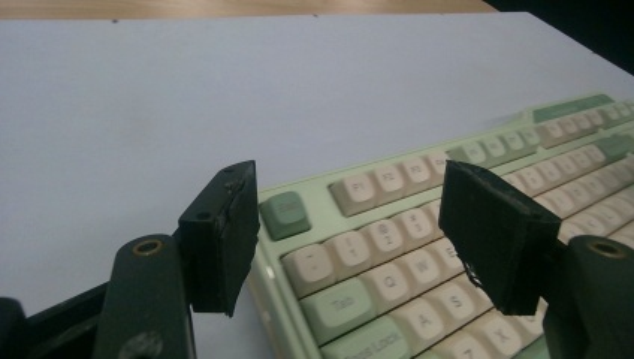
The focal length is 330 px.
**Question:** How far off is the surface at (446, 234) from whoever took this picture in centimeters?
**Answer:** That's 10.5 centimetres.

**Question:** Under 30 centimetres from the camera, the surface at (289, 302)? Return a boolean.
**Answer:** true

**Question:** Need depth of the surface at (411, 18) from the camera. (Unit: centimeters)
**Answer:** Roughly 41.2 centimetres from the viewpoint.

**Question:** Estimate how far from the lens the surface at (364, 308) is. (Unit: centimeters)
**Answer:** I'd say 12.7 centimetres.

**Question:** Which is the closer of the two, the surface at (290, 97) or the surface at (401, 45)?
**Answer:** The surface at (290, 97), it seems.

